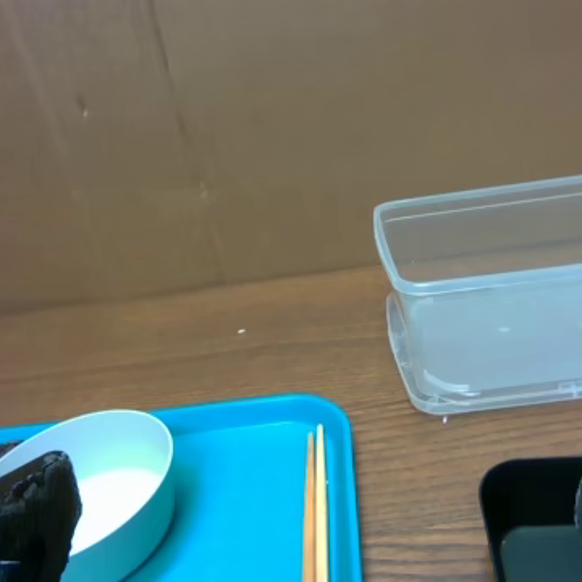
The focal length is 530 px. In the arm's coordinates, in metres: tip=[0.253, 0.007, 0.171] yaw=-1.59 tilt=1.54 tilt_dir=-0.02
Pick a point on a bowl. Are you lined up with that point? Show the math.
Bowl: at (115, 442)
Going straight down, the gripper lands: below the image
Error right in the image ≈ -0.168 m
Error up in the image ≈ 0.202 m
Image right, in the arm's axes = (cos(yaw), sin(yaw)) = (cos(-1.59), sin(-1.59)) = (-0.019, -1.000)
Image up, in the arm's axes = (-sin(yaw), cos(yaw)) = (1.000, -0.019)
Move = error right × image right + error up × image up = -0.168 × (-0.019, -1.000) + 0.202 × (1.000, -0.019) = (0.205, 0.164) m
Goal = tip + move = (0.253, 0.007) + (0.205, 0.164) = (0.458, 0.171) m
Distance to move = √(0.205² + 0.164²) = 0.263 m
Lined up (within 0.02 m)? 0.263 ≥ 0.02, so no
